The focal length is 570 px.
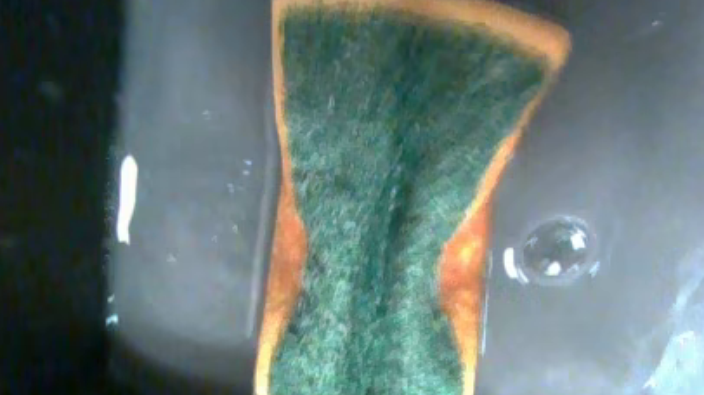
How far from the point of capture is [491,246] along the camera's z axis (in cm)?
13.8

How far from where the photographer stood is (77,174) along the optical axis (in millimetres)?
124

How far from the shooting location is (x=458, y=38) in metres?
0.092

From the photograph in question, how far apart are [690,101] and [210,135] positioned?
0.109 metres

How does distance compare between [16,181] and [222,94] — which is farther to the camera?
[222,94]

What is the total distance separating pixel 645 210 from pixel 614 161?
1.6 centimetres

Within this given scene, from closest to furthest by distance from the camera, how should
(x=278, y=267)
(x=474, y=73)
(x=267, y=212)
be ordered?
(x=474, y=73) → (x=278, y=267) → (x=267, y=212)

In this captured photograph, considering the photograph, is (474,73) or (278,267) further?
(278,267)

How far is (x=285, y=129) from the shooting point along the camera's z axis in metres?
0.103

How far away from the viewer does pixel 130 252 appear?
0.467 feet

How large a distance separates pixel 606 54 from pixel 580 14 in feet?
0.035

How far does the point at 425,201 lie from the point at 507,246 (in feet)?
0.149

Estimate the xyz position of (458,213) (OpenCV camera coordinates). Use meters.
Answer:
(0.020, 0.003, 0.104)

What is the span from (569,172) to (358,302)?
0.198 ft

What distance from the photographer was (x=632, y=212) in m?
0.133

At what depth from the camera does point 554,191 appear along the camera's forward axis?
132mm

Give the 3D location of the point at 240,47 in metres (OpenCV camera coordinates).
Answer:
(-0.024, -0.032, 0.124)

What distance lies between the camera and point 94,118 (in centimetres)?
12.5

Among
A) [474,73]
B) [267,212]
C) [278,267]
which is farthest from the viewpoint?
[267,212]

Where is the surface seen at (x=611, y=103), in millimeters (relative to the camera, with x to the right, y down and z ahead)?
(58, -21, 124)

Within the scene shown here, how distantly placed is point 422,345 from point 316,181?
41 mm

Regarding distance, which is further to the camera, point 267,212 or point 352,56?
point 267,212

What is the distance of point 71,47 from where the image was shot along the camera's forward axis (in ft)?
0.371
